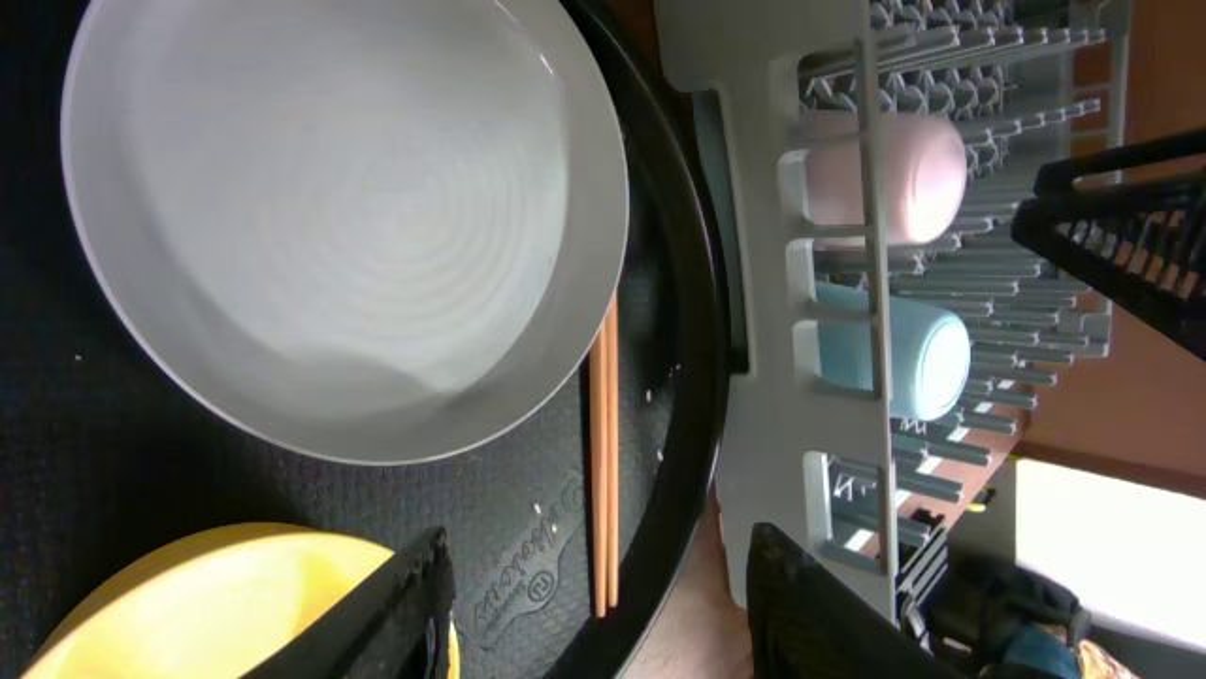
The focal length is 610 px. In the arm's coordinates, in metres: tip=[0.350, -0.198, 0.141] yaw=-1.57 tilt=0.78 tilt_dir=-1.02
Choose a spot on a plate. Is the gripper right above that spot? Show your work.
Plate: pixel (342, 208)
Going straight down, the gripper lands at: (320, 407)
Gap right in the picture ≈ 0.008 m
Gap up in the picture ≈ 0.068 m
Picture right, in the arm's axes = (cos(yaw), sin(yaw)) = (cos(-1.57), sin(-1.57)) = (0.001, -1.000)
Picture up, in the arm's axes = (-sin(yaw), cos(yaw)) = (1.000, 0.001)
Move = gap right · picture right + gap up · picture up = 0.008 · (0.001, -1.000) + 0.068 · (1.000, 0.001) = (0.068, -0.008) m
New position = tip + move = (0.350, -0.198) + (0.068, -0.008) = (0.418, -0.206) m
Distance to move = √(0.068² + (-0.008)²) = 0.068 m
Lined up (within 0.02 m)? 0.068 ≥ 0.02, so no
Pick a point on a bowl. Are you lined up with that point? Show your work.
Bowl: pixel (206, 602)
Going straight down, the gripper lands at: (320, 407)
Gap right in the picture ≈ -0.036 m
Gap up in the picture ≈ -0.058 m
Picture right, in the arm's axes = (cos(yaw), sin(yaw)) = (cos(-1.57), sin(-1.57)) = (0.001, -1.000)
Picture up, in the arm's axes = (-sin(yaw), cos(yaw)) = (1.000, 0.001)
Move = gap right · picture right + gap up · picture up = -0.036 · (0.001, -1.000) + (-0.058) · (1.000, 0.001) = (-0.058, 0.036) m
New position = tip + move = (0.350, -0.198) + (-0.058, 0.036) = (0.292, -0.162) m
Distance to move = √((-0.058)² + 0.036²) = 0.068 m
Lined up (within 0.02 m)? 0.068 ≥ 0.02, so no
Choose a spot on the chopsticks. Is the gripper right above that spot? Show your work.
Chopsticks: pixel (603, 472)
Going straight down, the gripper lands at: (320, 407)
Gap right in the picture ≈ 0.127 m
Gap up in the picture ≈ -0.047 m
Picture right, in the arm's axes = (cos(yaw), sin(yaw)) = (cos(-1.57), sin(-1.57)) = (0.001, -1.000)
Picture up, in the arm's axes = (-sin(yaw), cos(yaw)) = (1.000, 0.001)
Move = gap right · picture right + gap up · picture up = 0.127 · (0.001, -1.000) + (-0.047) · (1.000, 0.001) = (-0.047, -0.127) m
New position = tip + move = (0.350, -0.198) + (-0.047, -0.127) = (0.303, -0.325) m
Distance to move = √((-0.047)² + (-0.127)²) = 0.135 m
Lined up (within 0.02 m)? 0.135 ≥ 0.02, so no
